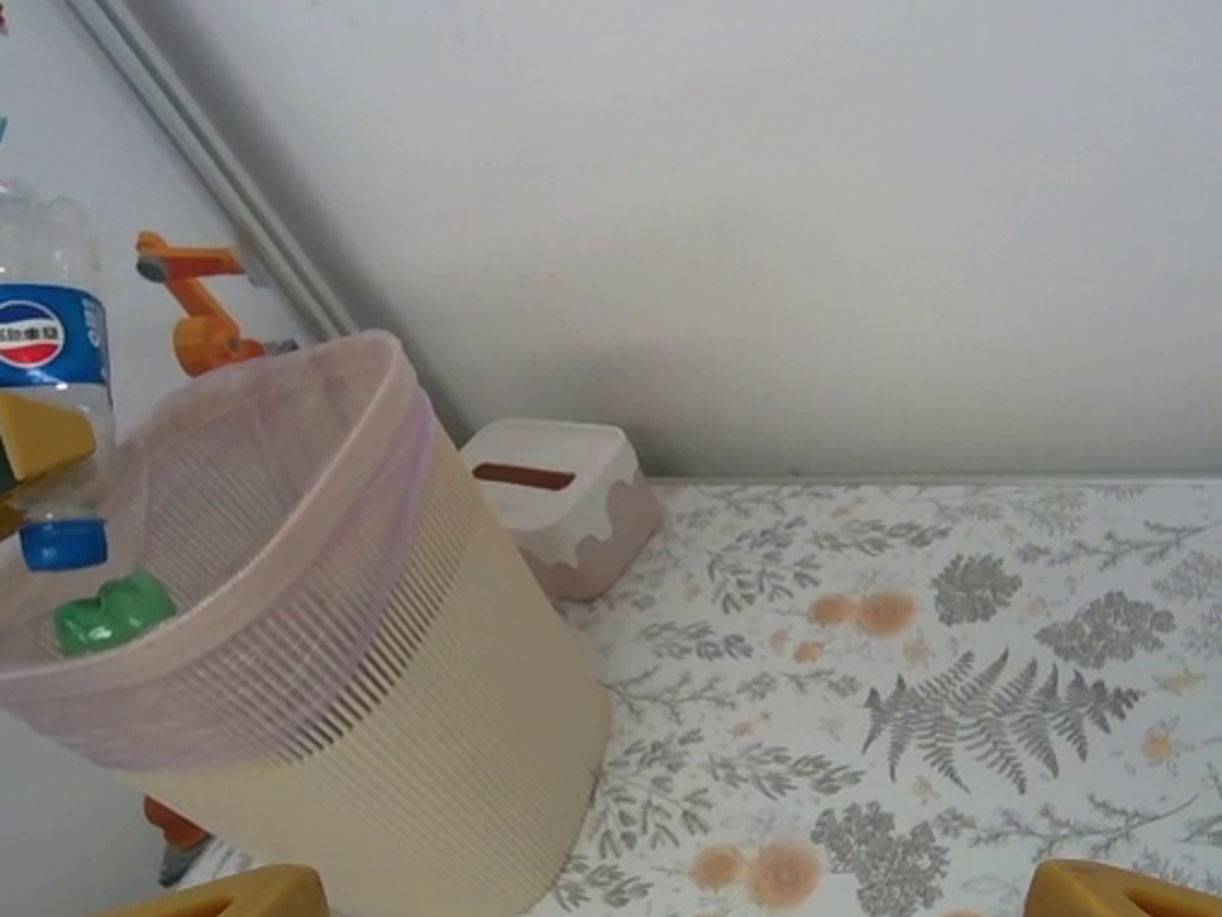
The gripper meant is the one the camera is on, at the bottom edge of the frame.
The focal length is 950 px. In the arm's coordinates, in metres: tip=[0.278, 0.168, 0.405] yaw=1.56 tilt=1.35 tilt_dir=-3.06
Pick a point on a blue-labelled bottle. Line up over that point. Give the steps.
Blue-labelled bottle: pixel (13, 253)
Spot straight below the gripper: below the image
Offset right in the image: about -0.266 m
Offset up in the image: about 0.321 m
Image right, in the arm's axes = (cos(yaw), sin(yaw)) = (cos(1.56), sin(1.56)) = (0.011, 1.000)
Image up, in the arm's axes = (-sin(yaw), cos(yaw)) = (-1.000, 0.011)
Move = offset right * image right + offset up * image up = -0.266 * (0.011, 1.000) + 0.321 * (-1.000, 0.011) = (-0.324, -0.262) m
Target = tip + move = (0.278, 0.168) + (-0.324, -0.262) = (-0.046, -0.094) m
Length of the move = sqrt((-0.324)^2 + (-0.262)^2) = 0.417 m
Already lined up (within 0.02 m)? 0.417 >= 0.02, so no
